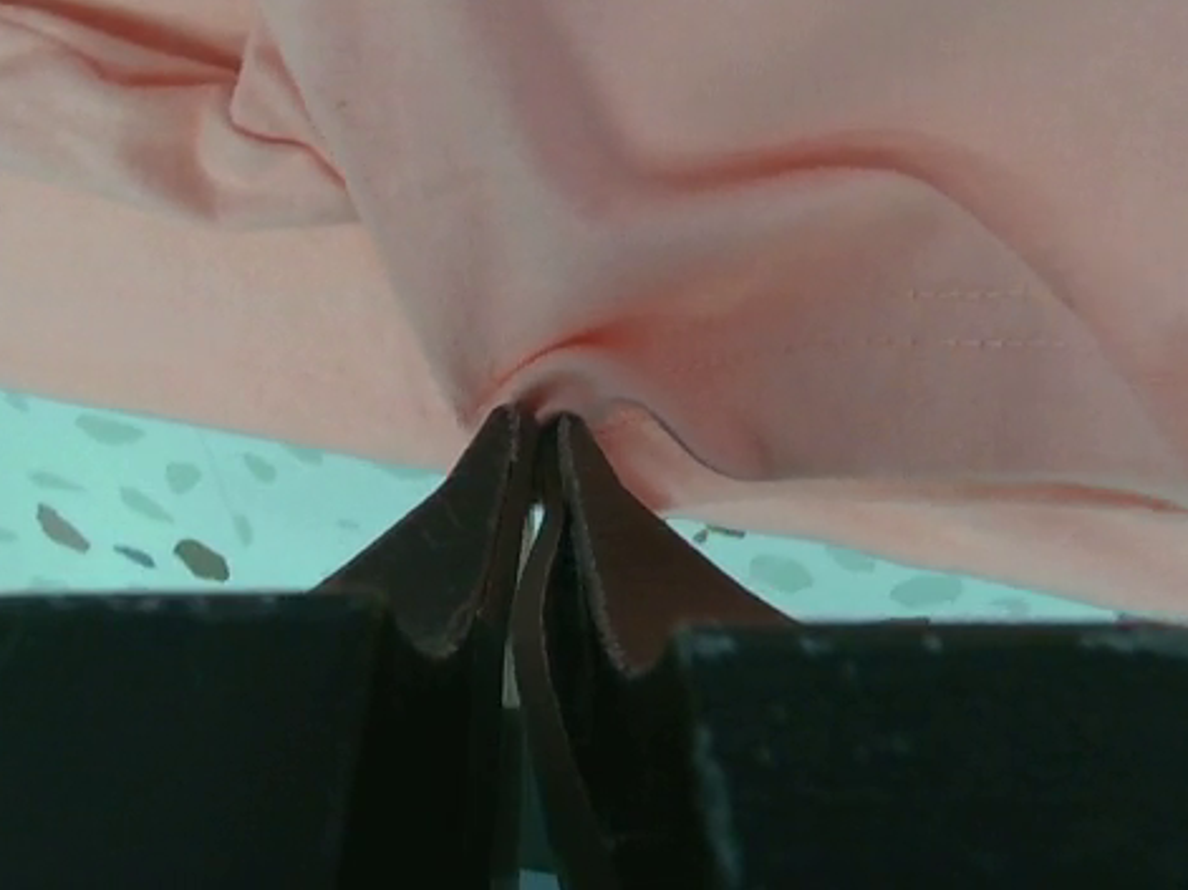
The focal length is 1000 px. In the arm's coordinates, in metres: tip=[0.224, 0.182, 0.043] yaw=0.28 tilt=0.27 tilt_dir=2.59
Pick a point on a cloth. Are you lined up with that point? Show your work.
Cloth: at (798, 84)
Going straight down, the gripper lands at: (571, 297)
Offset right in the picture ≈ 0.031 m
Offset up in the picture ≈ 0.046 m
Picture right, in the arm's axes = (cos(yaw), sin(yaw)) = (cos(0.28), sin(0.28)) = (0.961, 0.276)
Picture up, in the arm's axes = (-sin(yaw), cos(yaw)) = (-0.276, 0.961)
Move = offset right × picture right + offset up × picture up = 0.031 × (0.961, 0.276) + 0.046 × (-0.276, 0.961) = (0.017, 0.053) m
Goal = tip + move = (0.224, 0.182) + (0.017, 0.053) = (0.241, 0.235) m
Length of the move = √(0.017² + 0.053²) = 0.056 m
Lined up (within 0.02 m)? 0.056 ≥ 0.02, so no
